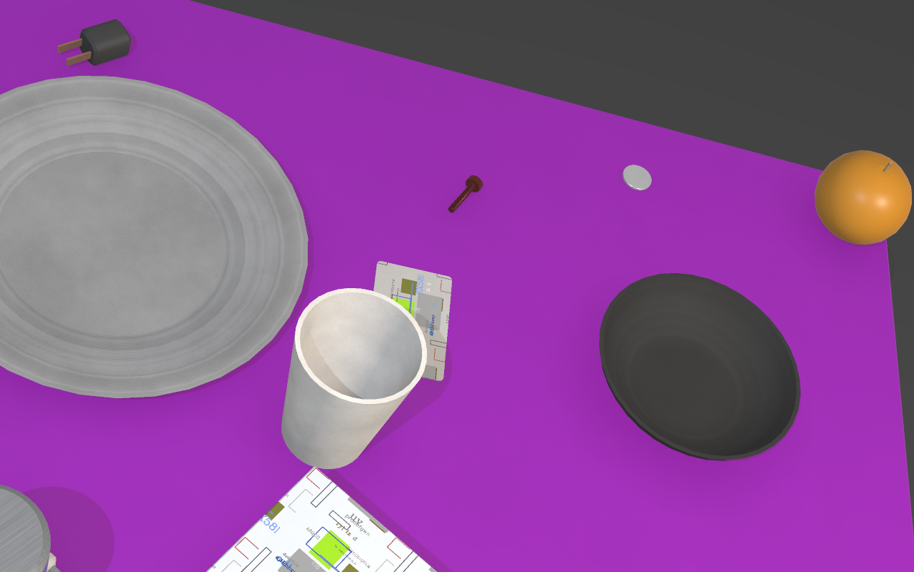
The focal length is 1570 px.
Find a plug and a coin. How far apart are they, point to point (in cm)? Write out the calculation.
Plug: pixel (99, 43), depth ≈ 109.4 cm
Coin: pixel (637, 177), depth ≈ 119.4 cm
Gap across the image ≈ 39.6 cm
Depth gap = 119.4 - 109.4 = 10.0 cm
Total distance = sqrt(gap across the image^2 + depth gap^2) = sqrt(39.6^2 + 10.0^2) = 40.8 cm
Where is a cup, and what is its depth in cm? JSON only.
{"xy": [353, 364], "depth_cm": 98.5}
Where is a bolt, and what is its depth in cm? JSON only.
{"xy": [471, 186], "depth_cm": 113.4}
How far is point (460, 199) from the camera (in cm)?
112.4
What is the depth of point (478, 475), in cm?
101.1
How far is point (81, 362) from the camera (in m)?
0.96
